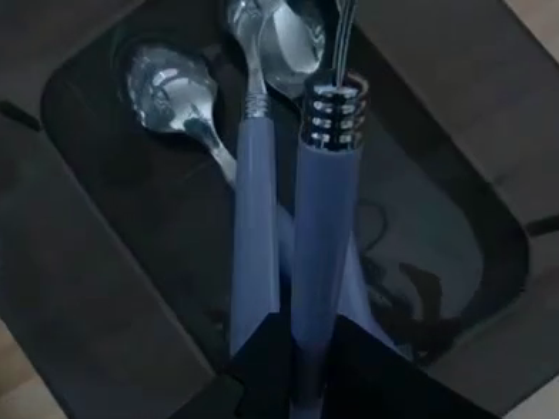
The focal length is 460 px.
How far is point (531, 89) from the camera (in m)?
0.173
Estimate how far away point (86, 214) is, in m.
0.179
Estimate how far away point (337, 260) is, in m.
0.080
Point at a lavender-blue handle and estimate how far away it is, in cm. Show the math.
Position in the image: (257, 282)
Endpoints: (235, 235), (276, 237)
Span in the image = √((276 − 235)² + (237 − 235)²) = 41 px
Actual span ≈ 1.3 cm
Distance = focal length × actual span ÷ span in the image = 460 × 1.3 ÷ 41 = 14.6 cm
